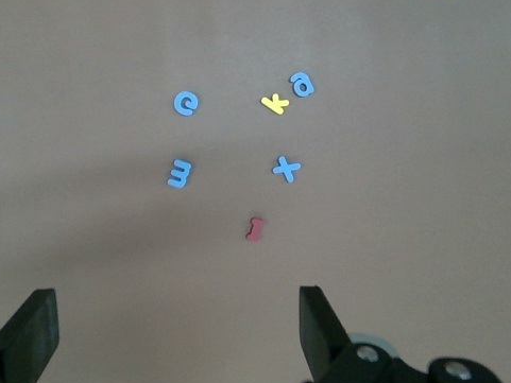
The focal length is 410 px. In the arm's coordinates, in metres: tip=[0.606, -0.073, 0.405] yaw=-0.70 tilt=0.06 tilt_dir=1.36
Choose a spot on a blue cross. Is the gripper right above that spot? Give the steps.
Blue cross: at (285, 168)
Where the gripper would land: (203, 168)
Error right in the picture ≈ 0.112 m
Error up in the picture ≈ -0.001 m
Picture right, in the arm's axes = (cos(yaw), sin(yaw)) = (cos(-0.70), sin(-0.70)) = (0.765, -0.644)
Picture up, in the arm's axes = (-sin(yaw), cos(yaw)) = (0.644, 0.765)
Move = error right × picture right + error up × picture up = 0.112 × (0.765, -0.644) + (-0.001) × (0.644, 0.765) = (0.085, -0.073) m
New position = tip + move = (0.606, -0.073) + (0.085, -0.073) = (0.691, -0.146) m
Length of the move = √(0.085² + (-0.073)²) = 0.112 m
Lined up (within 0.02 m)? 0.112 ≥ 0.02, so no
